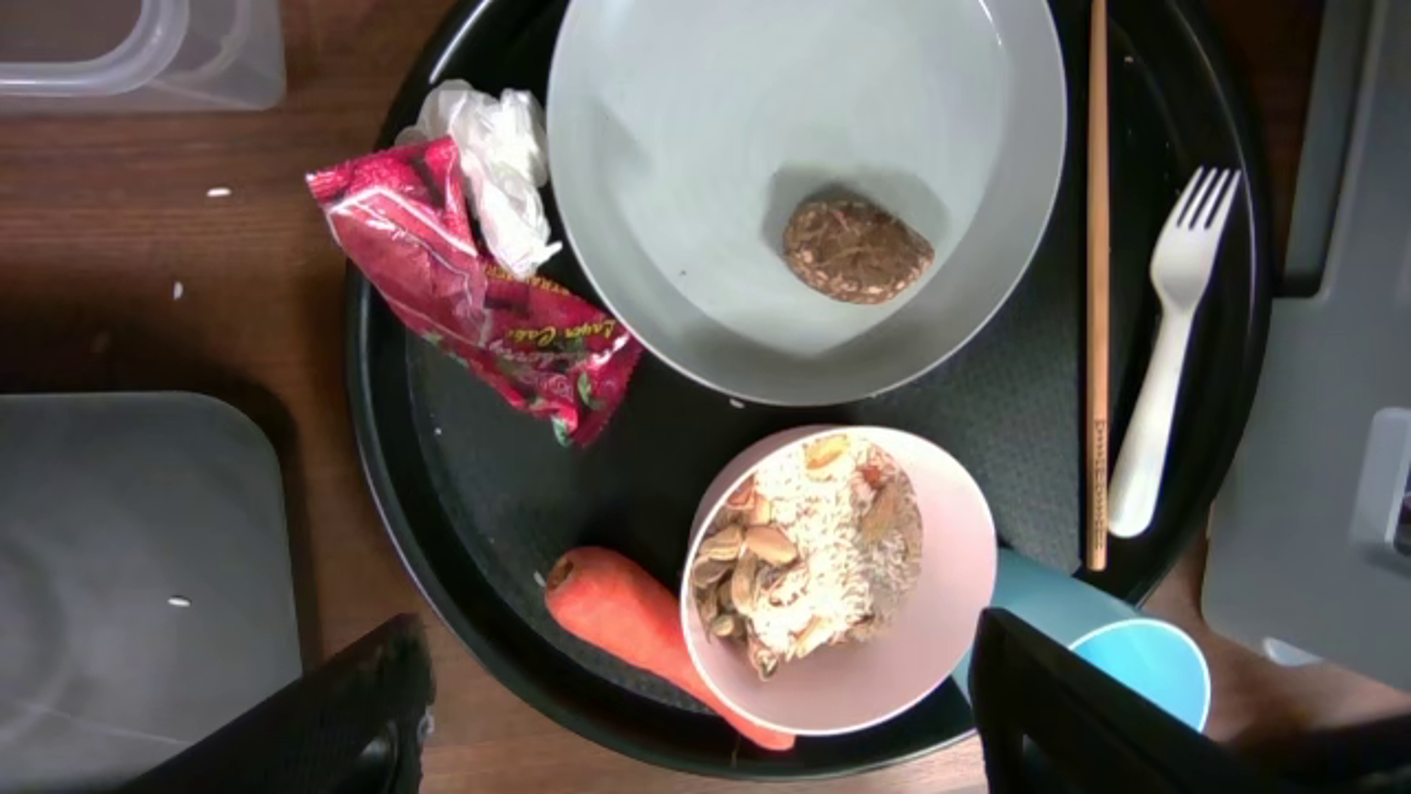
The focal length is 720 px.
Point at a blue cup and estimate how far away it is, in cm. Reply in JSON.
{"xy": [1136, 664], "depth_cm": 27.3}
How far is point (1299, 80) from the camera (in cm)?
30.2
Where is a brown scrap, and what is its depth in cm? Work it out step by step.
Position in the image: (858, 245)
Edge pixels: (794, 209), (905, 289)
Size in the image = sqrt((905 - 794)**2 + (289 - 209)**2) = 137 px
Real size ~ 4.9 cm
Distance = focal length * real size / size in the image = 720 * 4.9 / 137 = 25.8 cm
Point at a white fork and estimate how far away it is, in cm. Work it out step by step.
Position in the image: (1167, 356)
Edge pixels: (1114, 534), (1209, 171)
Size in the image = sqrt((1209 - 1114)**2 + (534 - 171)**2) = 375 px
Real size ~ 15.9 cm
Distance = focal length * real size / size in the image = 720 * 15.9 / 375 = 30.5 cm
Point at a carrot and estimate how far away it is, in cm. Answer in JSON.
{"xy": [629, 618], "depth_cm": 25.7}
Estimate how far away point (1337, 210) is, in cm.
27.8
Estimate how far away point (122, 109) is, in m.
0.221
